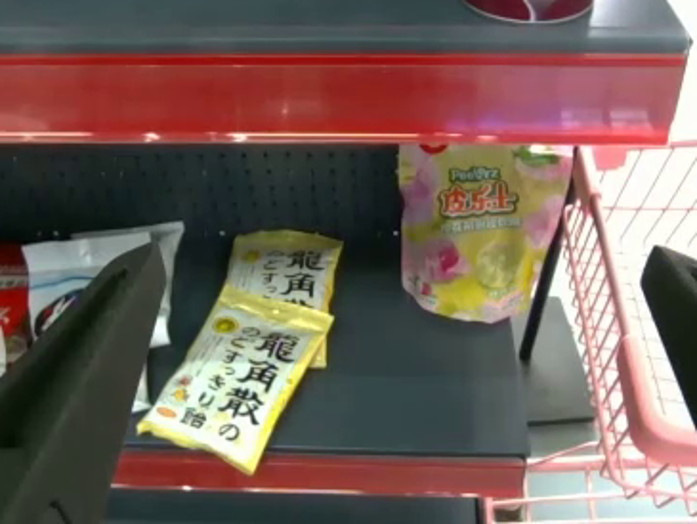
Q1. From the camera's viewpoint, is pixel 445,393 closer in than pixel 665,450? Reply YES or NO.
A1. NO

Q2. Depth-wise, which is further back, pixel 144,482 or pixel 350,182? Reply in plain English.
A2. Pixel 350,182 is the more distant one.

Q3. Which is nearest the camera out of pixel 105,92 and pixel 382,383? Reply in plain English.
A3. Pixel 105,92 sits closer.

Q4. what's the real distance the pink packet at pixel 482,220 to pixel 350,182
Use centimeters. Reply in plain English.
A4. The distance is about 16.6 cm.

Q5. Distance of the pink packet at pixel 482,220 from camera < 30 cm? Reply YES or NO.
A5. NO

